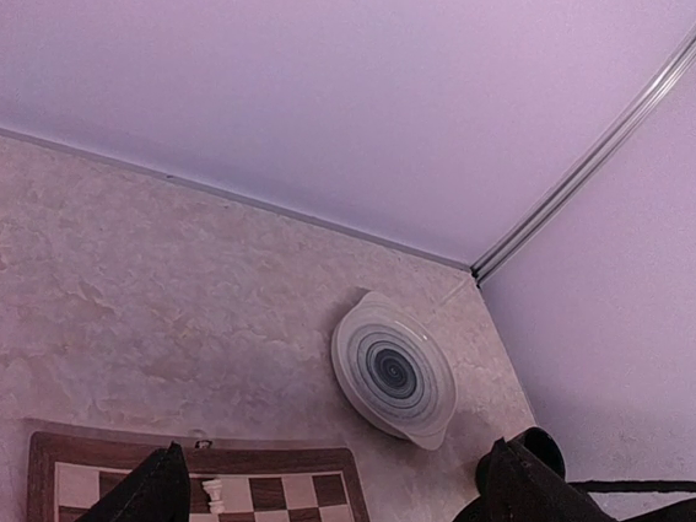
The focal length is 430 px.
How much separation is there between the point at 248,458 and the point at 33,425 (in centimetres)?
18.3

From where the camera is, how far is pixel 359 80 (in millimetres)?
536

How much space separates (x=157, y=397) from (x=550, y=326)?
0.68 meters

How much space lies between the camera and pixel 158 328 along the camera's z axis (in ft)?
1.29

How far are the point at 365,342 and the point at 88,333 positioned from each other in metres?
0.32

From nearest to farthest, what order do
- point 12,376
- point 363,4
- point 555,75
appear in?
point 12,376, point 363,4, point 555,75

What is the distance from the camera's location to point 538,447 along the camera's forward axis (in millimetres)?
491

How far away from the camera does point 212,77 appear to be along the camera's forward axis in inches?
19.11

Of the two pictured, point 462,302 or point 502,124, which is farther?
point 462,302

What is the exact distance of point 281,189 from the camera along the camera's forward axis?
2.112 feet

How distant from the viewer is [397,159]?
651mm

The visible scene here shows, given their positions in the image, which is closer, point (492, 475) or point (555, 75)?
point (492, 475)

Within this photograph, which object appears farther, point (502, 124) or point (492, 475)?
point (502, 124)

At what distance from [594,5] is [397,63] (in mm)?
329

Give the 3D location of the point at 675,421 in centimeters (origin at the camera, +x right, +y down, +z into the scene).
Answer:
(51.1, 25.0, 50.8)

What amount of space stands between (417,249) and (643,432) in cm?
52.8

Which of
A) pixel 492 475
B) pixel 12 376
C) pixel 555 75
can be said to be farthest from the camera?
pixel 555 75

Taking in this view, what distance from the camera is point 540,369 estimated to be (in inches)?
29.27

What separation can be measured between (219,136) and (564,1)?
527mm

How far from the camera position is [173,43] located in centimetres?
43.6

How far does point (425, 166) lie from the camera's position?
2.212 feet

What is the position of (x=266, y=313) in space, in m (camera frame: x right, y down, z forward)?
(-0.093, 0.061, 0.489)

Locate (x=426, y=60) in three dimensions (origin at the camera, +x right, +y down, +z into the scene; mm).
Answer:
(107, -266, 532)
